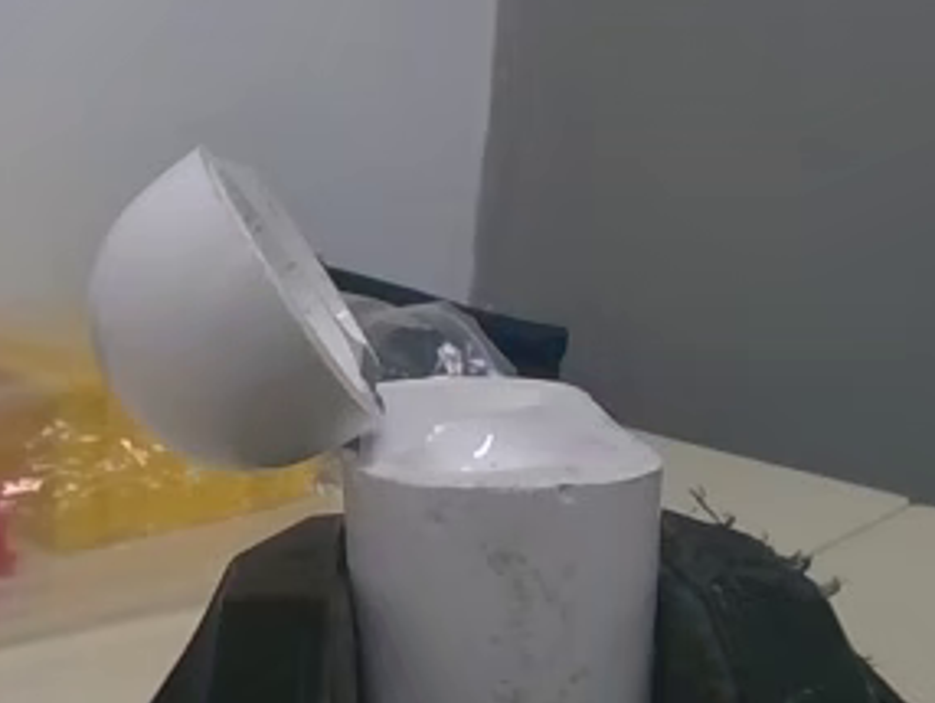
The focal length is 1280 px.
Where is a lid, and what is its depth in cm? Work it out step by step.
Location: (214, 308)
Edge pixels: (131, 201), (309, 455)
Apparent span = sqrt((309 - 131)^2 + (455 - 201)^2) = 310 px
True span: about 2.0 cm
Depth = focal length * true span / apparent span = 1280 * 2.0 / 310 = 8.3 cm
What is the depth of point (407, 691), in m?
0.079
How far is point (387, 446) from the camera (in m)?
0.082
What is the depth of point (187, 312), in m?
0.079
